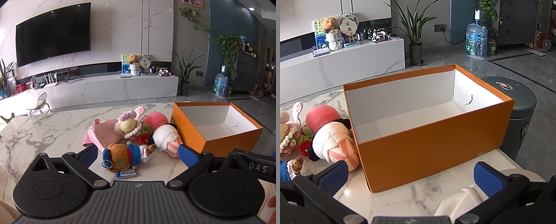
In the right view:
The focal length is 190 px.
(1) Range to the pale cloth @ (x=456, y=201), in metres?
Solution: Its depth is about 0.258 metres.
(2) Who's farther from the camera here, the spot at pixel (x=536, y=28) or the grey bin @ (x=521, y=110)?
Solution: The spot at pixel (x=536, y=28) is the more distant one.
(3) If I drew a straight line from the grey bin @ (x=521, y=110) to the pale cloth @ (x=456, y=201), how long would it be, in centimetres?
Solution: Approximately 42.5 centimetres.
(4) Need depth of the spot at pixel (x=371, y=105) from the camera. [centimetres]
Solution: About 45.3 centimetres from the camera.
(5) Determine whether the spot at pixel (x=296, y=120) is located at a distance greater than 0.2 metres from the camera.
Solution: Yes
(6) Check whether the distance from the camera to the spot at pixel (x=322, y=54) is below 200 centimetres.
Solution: Yes
